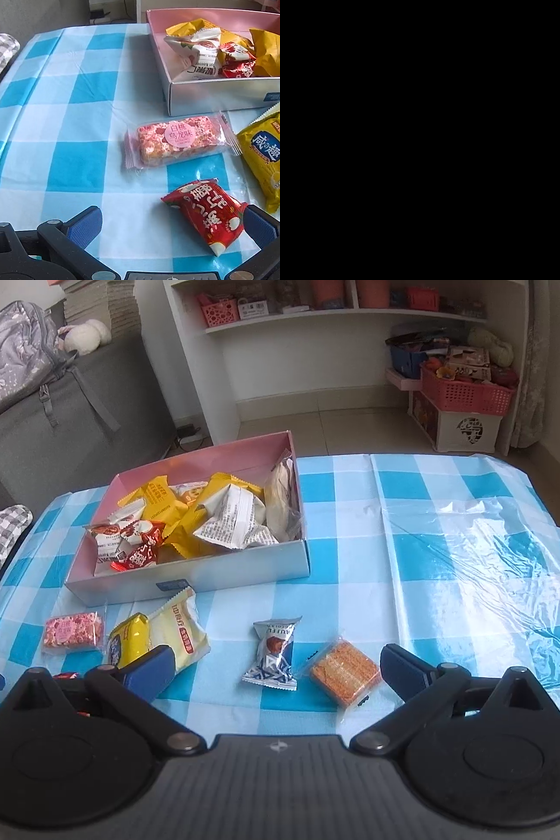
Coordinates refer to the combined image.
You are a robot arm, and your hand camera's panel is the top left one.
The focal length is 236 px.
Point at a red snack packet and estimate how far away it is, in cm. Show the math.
Pixel: (209, 216)
Endpoints: (192, 225), (226, 192)
Span in pixels = √((226 - 192)² + (225 - 192)²) = 47 px
True span ≈ 3.5 cm
Distance from the camera = focal length × true span / span in pixels = 236 × 3.5 / 47 = 17.6 cm
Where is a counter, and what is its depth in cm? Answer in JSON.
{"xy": [53, 135], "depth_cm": 22.7}
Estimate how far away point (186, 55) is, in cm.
25.1
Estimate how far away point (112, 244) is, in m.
0.17
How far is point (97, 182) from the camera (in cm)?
20.2
